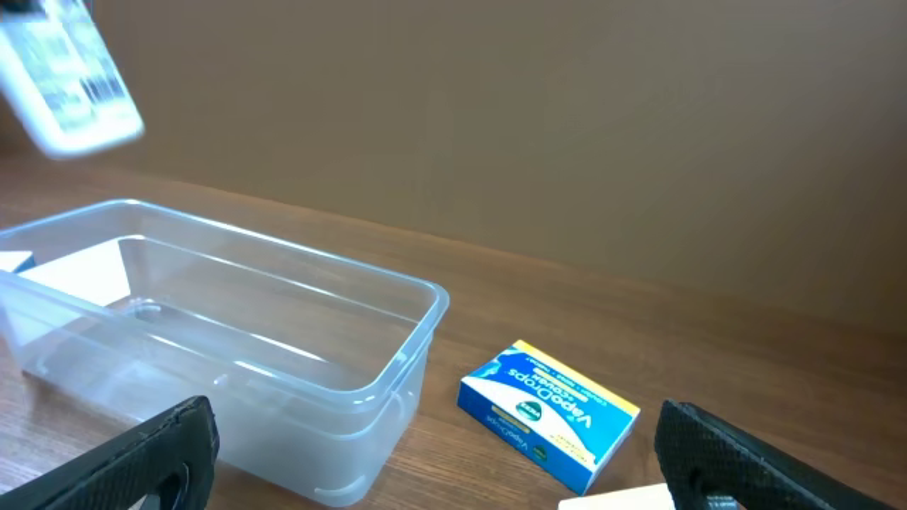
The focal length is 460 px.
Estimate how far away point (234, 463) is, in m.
0.288
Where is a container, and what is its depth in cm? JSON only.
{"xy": [172, 306], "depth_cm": 42.7}
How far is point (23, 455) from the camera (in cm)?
28.0
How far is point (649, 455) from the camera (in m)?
0.339
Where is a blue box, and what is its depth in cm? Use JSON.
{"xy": [543, 405], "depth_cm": 33.6}
